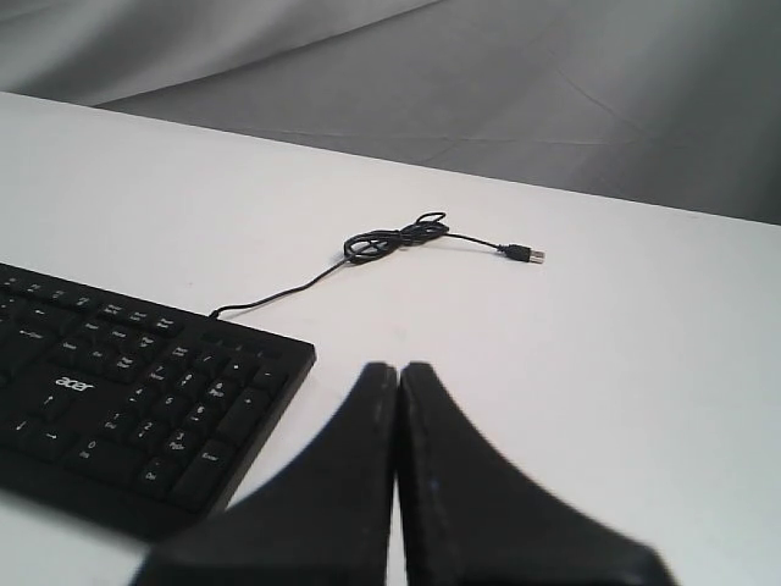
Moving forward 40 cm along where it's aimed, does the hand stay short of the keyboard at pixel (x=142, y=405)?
no

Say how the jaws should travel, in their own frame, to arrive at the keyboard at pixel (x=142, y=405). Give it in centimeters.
13.3 cm to the left, 10.9 cm down, 18.2 cm forward.

